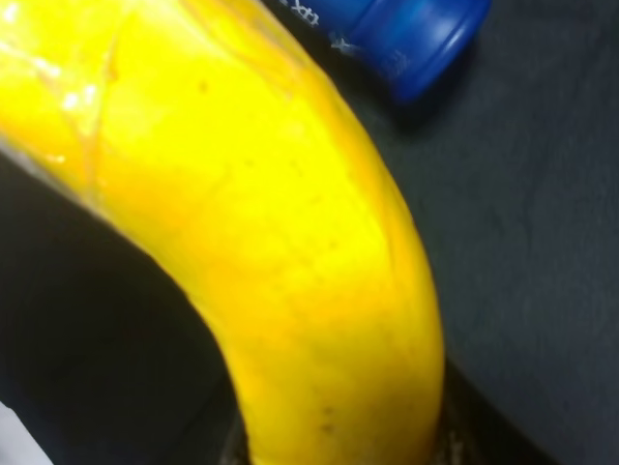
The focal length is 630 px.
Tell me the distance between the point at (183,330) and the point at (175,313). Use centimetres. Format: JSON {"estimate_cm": 0.9}
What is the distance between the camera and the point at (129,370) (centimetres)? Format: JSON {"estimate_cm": 30.0}
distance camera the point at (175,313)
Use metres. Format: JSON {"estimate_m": 0.292}
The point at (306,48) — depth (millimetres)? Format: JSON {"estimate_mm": 264}
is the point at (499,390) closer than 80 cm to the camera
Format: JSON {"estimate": true}
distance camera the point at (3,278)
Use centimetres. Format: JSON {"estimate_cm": 28.5}
